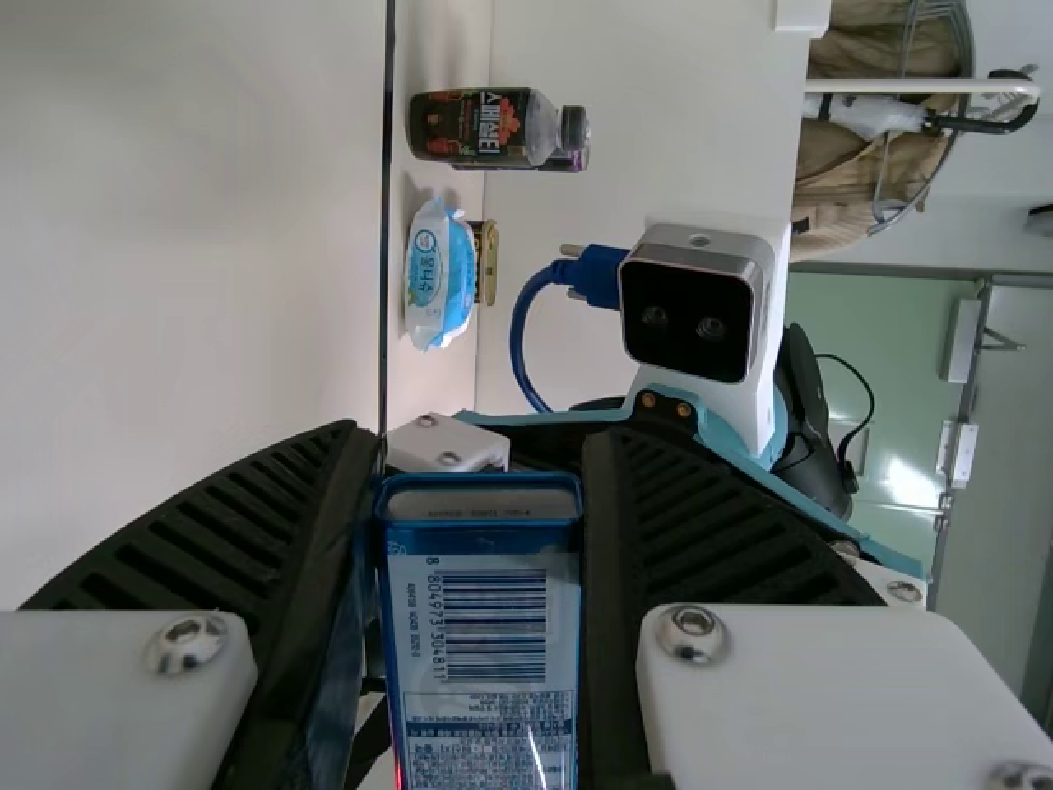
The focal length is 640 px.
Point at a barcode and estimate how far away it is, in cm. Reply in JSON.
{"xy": [496, 608], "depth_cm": 11.1}
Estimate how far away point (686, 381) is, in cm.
22.8
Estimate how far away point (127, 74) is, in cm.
30.1
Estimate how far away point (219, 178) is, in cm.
36.8
